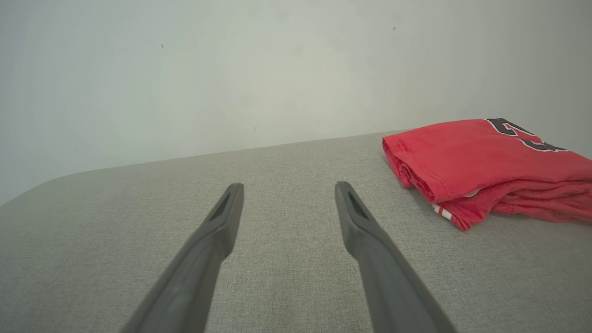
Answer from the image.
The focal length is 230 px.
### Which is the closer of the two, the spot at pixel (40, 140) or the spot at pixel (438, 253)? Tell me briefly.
It looks like the spot at pixel (438, 253) is nearer.

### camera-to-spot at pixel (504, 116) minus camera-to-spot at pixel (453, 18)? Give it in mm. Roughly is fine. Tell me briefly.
Just about 91mm.

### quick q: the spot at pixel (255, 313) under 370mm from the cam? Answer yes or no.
yes

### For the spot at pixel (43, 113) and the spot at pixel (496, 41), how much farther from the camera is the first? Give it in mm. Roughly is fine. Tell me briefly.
By about 94mm.

